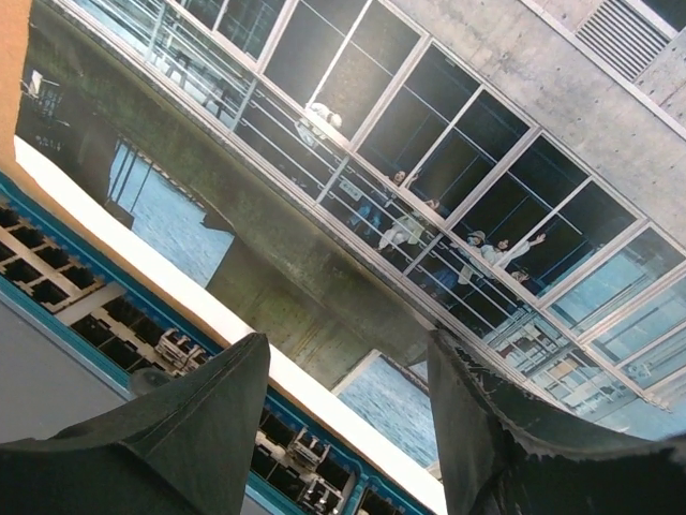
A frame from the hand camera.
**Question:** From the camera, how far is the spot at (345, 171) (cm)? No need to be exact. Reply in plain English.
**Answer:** Looks like 14 centimetres.

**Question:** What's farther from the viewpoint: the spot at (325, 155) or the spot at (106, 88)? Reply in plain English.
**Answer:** I think the spot at (106, 88).

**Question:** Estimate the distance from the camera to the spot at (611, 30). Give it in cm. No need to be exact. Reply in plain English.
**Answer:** Depth: 10 centimetres.

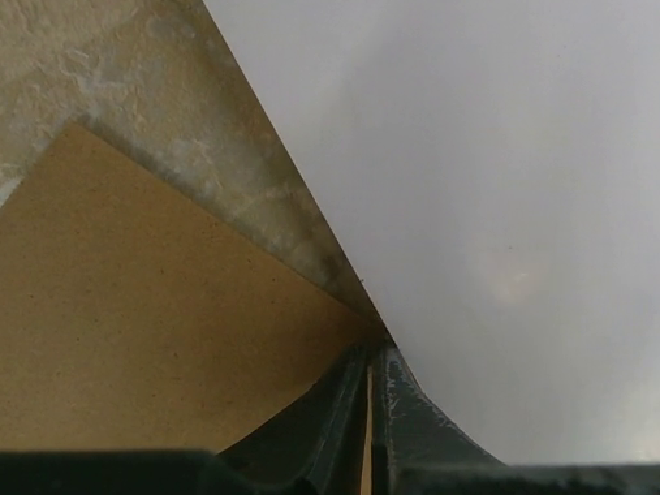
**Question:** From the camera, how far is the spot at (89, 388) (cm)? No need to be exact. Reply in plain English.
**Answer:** Looks like 14 centimetres.

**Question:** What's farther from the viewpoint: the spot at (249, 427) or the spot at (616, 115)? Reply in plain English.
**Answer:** I think the spot at (249, 427).

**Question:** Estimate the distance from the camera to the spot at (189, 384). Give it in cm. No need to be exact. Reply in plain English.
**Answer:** Depth: 15 centimetres.

